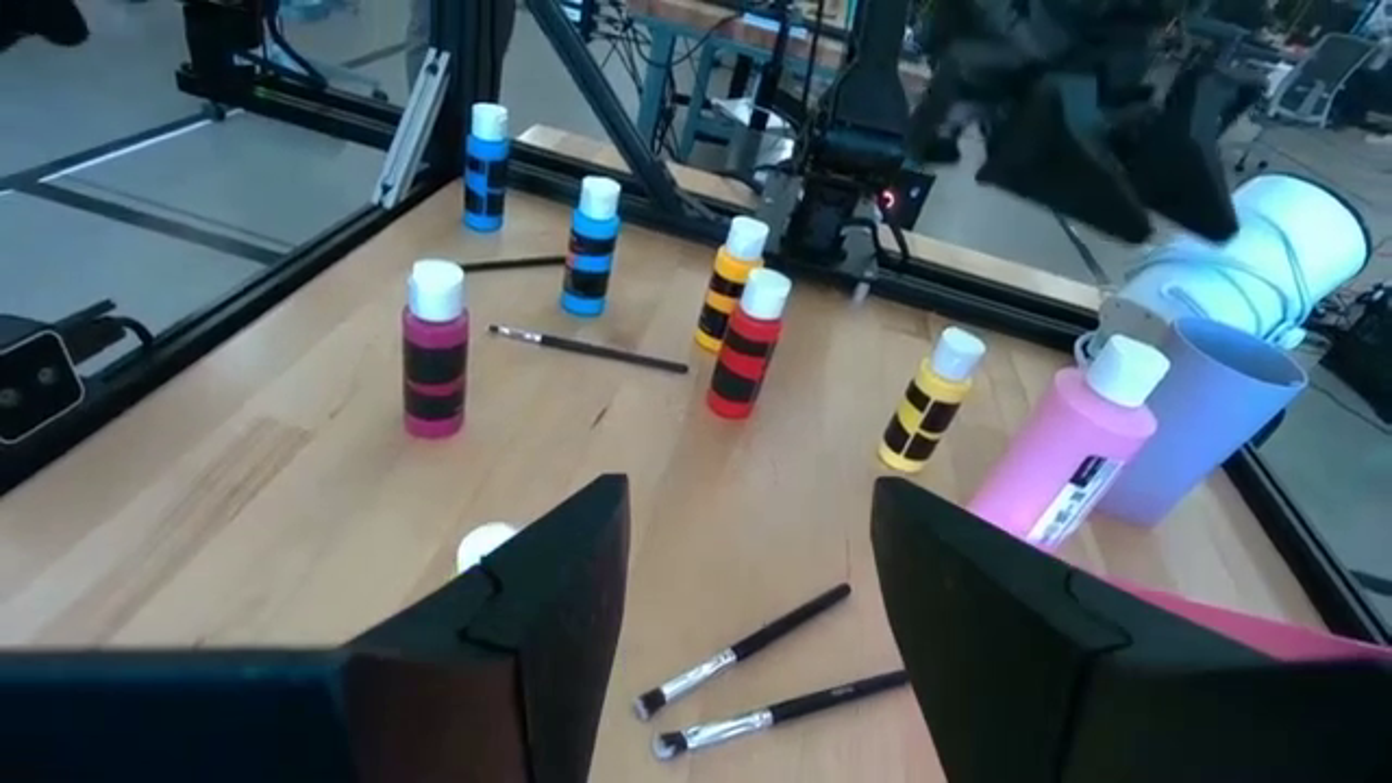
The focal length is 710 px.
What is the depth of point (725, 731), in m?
0.302
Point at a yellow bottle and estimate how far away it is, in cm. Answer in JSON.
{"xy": [742, 251], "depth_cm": 49.0}
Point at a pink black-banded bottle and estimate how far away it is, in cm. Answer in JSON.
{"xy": [438, 314], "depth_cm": 35.8}
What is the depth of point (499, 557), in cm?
7.7
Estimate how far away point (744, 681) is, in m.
0.326
